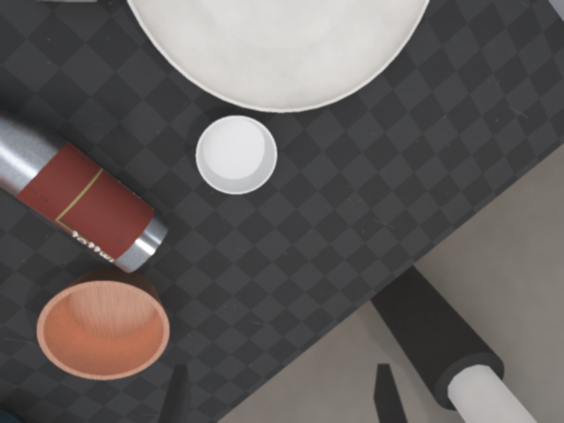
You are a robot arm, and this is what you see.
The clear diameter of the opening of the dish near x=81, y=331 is 9.0 cm.
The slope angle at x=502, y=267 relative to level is 90°.
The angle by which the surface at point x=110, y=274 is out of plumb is 16°.
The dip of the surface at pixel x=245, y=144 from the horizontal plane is 0°.
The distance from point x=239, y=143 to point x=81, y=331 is 21.8 cm.
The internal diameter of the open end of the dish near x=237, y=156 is 5.8 cm.
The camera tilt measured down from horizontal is 63°.
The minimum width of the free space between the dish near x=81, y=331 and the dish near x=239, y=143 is 9.8 cm.
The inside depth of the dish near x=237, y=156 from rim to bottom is 1.9 cm.
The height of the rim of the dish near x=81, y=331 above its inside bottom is 3.4 cm.
